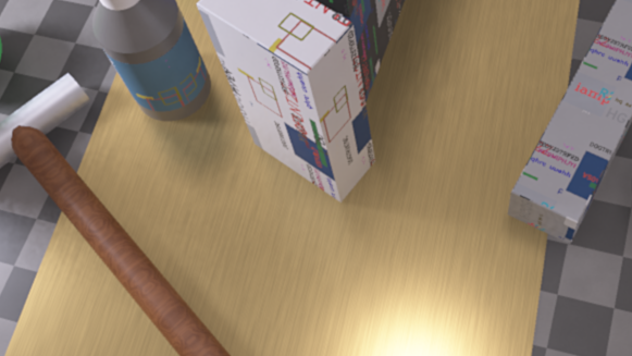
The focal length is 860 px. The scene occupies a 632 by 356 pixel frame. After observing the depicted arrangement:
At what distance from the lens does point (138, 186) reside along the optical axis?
644 mm

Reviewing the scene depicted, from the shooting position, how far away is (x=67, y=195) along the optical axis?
2.033 ft

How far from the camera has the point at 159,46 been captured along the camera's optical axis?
0.587 m

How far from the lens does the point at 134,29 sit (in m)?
0.576

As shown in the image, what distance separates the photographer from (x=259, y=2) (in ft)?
1.607

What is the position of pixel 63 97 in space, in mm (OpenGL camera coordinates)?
(-189, 60, -659)

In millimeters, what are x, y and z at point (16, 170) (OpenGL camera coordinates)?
(-225, 6, -665)

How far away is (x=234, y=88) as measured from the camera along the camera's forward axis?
1.880 ft

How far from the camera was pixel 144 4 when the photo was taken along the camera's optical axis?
573 millimetres

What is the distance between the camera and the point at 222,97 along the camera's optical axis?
669mm

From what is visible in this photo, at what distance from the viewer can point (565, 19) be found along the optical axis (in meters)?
0.659
